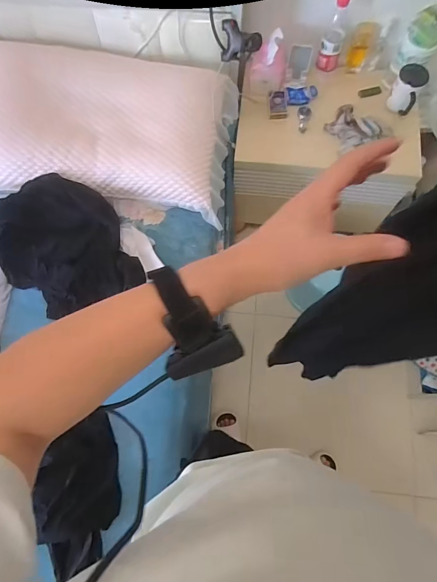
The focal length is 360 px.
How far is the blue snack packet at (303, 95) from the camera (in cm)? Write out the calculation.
Edge pixels: (286, 97), (317, 95)
Actual size ~ 9.9 cm
Size in the image = sqrt((317 - 286)**2 + (97 - 95)**2) = 31 px
Distance = focal length * actual size / size in the image = 360 * 9.9 / 31 = 115.0 cm
